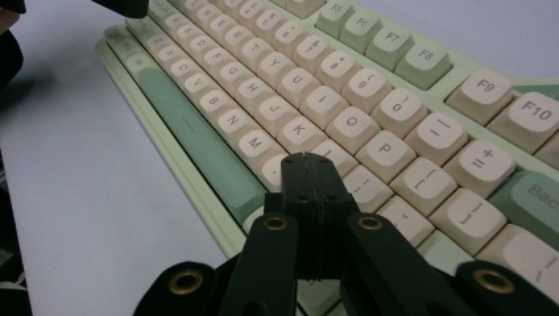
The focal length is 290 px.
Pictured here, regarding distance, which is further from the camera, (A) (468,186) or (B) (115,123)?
(B) (115,123)

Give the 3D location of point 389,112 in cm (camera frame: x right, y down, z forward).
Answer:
(4.7, -1.9, 12.2)

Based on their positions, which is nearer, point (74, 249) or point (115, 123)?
point (74, 249)

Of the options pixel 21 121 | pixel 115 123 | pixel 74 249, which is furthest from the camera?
pixel 21 121

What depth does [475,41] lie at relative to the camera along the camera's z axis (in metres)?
0.176

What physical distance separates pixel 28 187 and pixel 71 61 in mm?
126

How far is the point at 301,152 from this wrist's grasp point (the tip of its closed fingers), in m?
0.016

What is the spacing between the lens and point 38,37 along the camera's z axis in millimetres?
284

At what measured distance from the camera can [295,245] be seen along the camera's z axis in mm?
62

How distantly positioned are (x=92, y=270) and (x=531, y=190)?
0.635 feet

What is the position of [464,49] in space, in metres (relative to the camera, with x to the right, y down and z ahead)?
(0.114, -0.067, 0.175)

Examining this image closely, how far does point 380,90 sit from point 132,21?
0.614ft

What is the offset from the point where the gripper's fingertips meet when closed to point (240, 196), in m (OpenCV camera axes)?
(-0.025, 0.010, 0.009)

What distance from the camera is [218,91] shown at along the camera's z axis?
0.507 feet

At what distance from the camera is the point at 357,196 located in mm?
109

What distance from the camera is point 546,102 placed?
0.104m

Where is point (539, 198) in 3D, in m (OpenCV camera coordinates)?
(0.086, 0.013, 0.093)

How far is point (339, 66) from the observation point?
0.458 feet

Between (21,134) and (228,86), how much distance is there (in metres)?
0.175

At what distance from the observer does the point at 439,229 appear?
103 mm

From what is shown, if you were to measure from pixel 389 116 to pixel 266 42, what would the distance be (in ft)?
0.288

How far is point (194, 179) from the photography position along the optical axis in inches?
5.36

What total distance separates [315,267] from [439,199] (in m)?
0.058

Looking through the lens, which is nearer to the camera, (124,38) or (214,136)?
(214,136)

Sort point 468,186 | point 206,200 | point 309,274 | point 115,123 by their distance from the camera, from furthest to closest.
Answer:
point 115,123 > point 206,200 > point 468,186 > point 309,274

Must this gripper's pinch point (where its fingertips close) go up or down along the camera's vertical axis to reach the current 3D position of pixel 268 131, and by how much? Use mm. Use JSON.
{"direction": "up", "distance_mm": 20}

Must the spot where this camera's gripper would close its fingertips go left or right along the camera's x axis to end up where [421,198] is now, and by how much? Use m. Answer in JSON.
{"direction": "right", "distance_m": 0.043}
